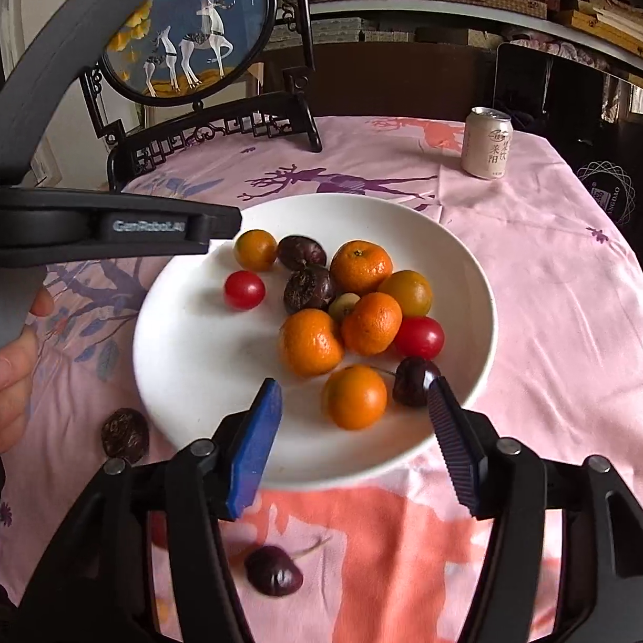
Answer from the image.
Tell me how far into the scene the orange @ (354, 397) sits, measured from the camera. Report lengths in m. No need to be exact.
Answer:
about 0.16m
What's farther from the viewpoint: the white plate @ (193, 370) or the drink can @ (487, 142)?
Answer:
the drink can
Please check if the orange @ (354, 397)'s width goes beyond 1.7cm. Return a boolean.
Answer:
true
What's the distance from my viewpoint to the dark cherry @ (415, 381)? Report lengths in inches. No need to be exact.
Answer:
about 7in
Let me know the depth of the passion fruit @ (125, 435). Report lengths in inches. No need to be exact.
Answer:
about 6in
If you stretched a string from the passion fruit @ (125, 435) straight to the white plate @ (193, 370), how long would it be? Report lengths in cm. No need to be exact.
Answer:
about 7cm
